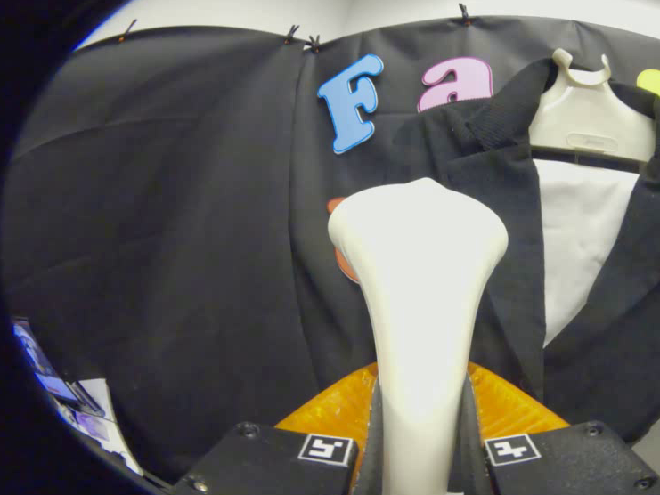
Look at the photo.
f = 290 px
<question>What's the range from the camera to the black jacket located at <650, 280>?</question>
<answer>Its depth is about 9.7 cm.</answer>
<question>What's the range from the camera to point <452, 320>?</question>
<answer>Its depth is about 10.5 cm.</answer>
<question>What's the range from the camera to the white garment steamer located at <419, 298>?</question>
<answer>Its depth is about 11.1 cm.</answer>
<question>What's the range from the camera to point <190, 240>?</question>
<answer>Its depth is about 70.0 cm.</answer>
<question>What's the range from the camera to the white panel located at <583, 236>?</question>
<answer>Its depth is about 14.4 cm.</answer>
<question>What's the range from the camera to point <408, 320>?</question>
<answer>Its depth is about 10.8 cm.</answer>
